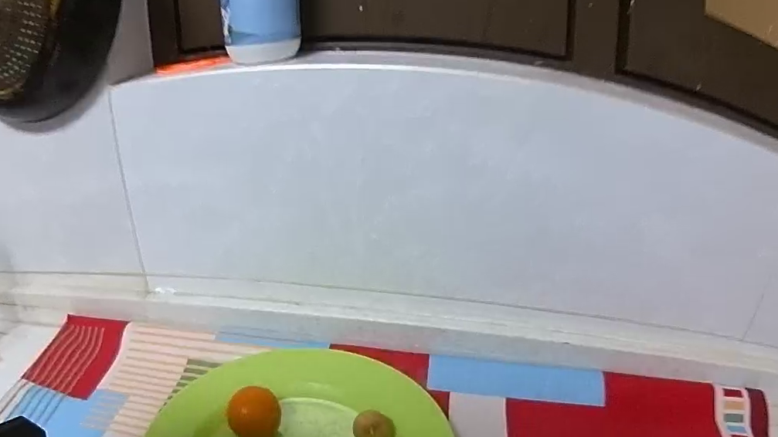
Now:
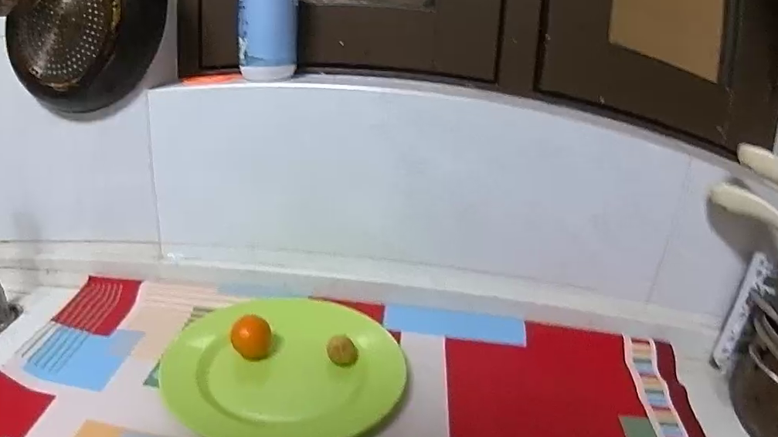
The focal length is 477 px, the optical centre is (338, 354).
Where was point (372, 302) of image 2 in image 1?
[411, 351]
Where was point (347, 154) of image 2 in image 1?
[375, 158]
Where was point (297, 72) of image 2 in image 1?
[303, 49]
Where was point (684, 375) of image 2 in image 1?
[775, 432]
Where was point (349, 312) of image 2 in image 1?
[383, 367]
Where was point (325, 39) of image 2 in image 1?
[338, 4]
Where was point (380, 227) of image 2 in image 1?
[422, 254]
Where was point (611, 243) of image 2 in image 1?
[710, 274]
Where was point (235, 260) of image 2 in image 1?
[237, 296]
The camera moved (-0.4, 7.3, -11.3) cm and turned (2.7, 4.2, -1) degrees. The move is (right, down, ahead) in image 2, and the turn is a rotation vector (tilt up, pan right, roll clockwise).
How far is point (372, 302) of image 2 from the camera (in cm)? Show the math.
In image 1: (411, 351)
Lens distortion: small
Corrected for the turn = (411, 351) rotated by (-2.7, -4.2, 1) degrees = (375, 374)
Parallax in y = 374 - 302 = 72 px
Pixels from centre = 374 - 354 = 20 px
Depth = (focal length * move down - pixels from centre * move ahead) / parallax = (477 * 7.3 - 20 * (-11.3)) / 72 = (3482.1 - (-226)) / 72 = 3708.1 / 72 = 51.5 cm
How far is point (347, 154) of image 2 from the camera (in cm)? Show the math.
In image 1: (375, 158)
Lens distortion: too large to triangulate
Depth ~ 44.5 cm
